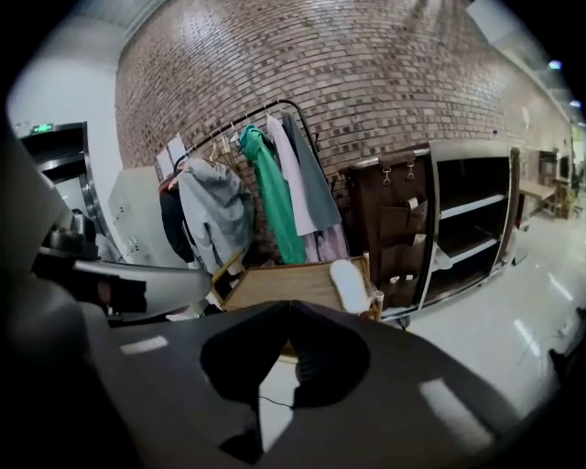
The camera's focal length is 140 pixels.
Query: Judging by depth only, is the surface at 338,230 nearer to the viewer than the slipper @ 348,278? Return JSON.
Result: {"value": false}
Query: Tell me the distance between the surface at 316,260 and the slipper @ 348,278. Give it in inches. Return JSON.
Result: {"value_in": 13.3}
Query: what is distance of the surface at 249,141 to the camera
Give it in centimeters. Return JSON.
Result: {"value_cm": 54.2}
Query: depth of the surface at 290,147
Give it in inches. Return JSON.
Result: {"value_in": 20.4}
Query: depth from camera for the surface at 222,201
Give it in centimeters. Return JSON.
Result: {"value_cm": 86.9}
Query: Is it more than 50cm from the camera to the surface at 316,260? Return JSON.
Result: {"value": true}
